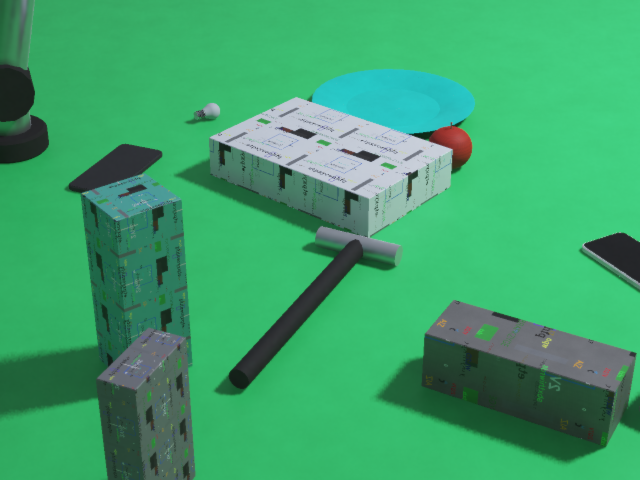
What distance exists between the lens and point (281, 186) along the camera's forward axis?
5.205ft

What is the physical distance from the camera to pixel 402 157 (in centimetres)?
159.1

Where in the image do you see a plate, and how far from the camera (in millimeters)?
(398, 99), 1903 millimeters

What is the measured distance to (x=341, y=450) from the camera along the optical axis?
1156 millimetres

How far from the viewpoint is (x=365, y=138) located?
1643mm

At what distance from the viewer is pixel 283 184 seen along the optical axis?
1.582m

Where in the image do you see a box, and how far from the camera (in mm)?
[331, 165], 1569 mm

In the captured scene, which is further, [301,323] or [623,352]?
[301,323]

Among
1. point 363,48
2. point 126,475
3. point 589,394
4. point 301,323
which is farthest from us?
point 363,48

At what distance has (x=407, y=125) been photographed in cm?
181.5

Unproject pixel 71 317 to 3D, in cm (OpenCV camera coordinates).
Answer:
(-29.0, 9.0, 135.9)

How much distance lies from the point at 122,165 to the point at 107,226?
54.5 cm

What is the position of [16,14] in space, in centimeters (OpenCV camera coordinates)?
(-42.3, -31.5, 162.6)

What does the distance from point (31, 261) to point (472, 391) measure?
0.596 meters

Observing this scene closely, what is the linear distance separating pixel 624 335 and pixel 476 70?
0.807 metres

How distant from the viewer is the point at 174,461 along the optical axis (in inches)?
42.20

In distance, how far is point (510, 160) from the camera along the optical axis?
67.63 inches

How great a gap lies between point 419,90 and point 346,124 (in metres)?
0.290

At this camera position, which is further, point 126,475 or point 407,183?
point 407,183
